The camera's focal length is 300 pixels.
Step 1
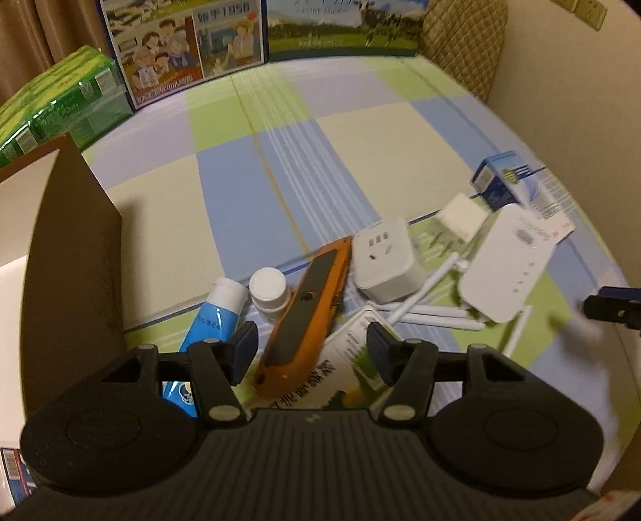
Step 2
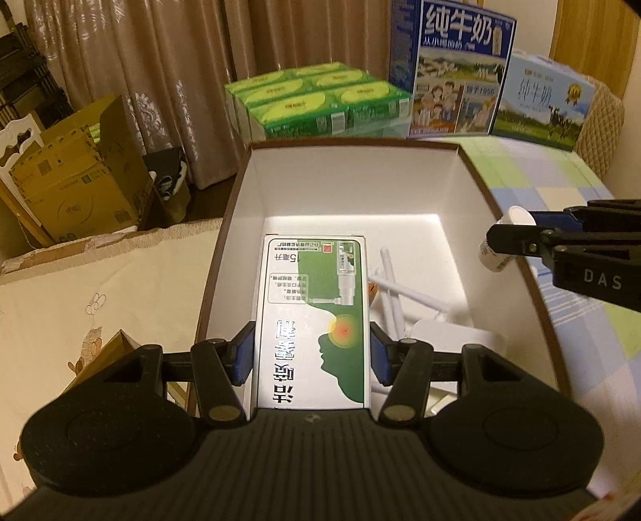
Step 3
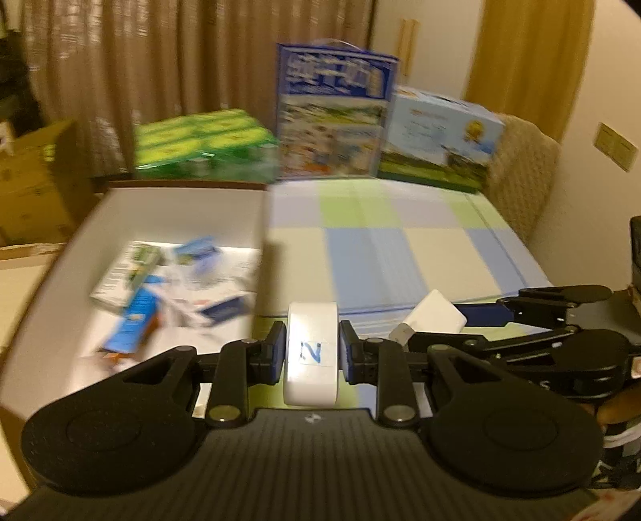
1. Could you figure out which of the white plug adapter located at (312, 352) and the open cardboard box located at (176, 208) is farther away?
Between the white plug adapter located at (312, 352) and the open cardboard box located at (176, 208), the one lying at greater depth is the open cardboard box.
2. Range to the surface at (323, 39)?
The surface at (323, 39) appears at a camera distance of 1.141 m.
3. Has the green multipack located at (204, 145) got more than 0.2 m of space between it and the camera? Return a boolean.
True
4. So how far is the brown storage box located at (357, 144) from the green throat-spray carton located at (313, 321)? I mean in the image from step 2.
From the brown storage box located at (357, 144) to the green throat-spray carton located at (313, 321) it is 0.241 m.
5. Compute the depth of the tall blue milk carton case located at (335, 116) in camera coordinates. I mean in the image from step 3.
The distance between the lens and the tall blue milk carton case located at (335, 116) is 0.531 m.
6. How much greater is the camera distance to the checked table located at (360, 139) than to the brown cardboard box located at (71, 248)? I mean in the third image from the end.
Compared with the brown cardboard box located at (71, 248), the checked table located at (360, 139) is farther from the lens by 0.169 m.
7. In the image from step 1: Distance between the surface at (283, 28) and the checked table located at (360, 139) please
As the crow flies, the surface at (283, 28) to the checked table located at (360, 139) is 0.237 m.
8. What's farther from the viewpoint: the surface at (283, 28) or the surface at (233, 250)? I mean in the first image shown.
In terms of distance to the camera, between the surface at (283, 28) and the surface at (233, 250) the larger belongs to the surface at (283, 28).
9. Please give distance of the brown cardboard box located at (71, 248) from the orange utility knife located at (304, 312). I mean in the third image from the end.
The distance separating the brown cardboard box located at (71, 248) and the orange utility knife located at (304, 312) is roughly 0.168 m.
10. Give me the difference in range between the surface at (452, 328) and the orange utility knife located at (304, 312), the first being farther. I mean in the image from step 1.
Relative to the camera, the surface at (452, 328) is deeper than the orange utility knife located at (304, 312) by 0.035 m.
